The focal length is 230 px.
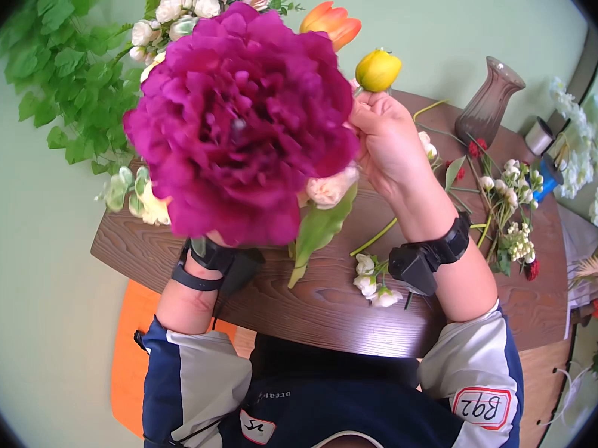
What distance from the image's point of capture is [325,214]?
0.206 m

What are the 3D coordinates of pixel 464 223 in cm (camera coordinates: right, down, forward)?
(16.3, 0.1, 18.2)

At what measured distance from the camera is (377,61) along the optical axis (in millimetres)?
159

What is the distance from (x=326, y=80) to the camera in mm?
101

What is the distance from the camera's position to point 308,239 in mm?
233

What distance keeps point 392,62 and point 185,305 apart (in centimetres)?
36.5

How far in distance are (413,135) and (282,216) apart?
0.129m

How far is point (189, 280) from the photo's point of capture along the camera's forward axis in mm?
260

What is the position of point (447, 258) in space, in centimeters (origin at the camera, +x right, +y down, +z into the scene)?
(14.7, 3.4, 19.1)

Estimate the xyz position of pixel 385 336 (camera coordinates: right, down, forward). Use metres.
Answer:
(0.124, 0.162, 0.282)

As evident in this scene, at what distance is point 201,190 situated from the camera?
93 mm

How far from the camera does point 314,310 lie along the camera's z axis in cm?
30.8

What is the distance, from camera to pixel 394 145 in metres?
0.162

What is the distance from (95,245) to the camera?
39.7cm
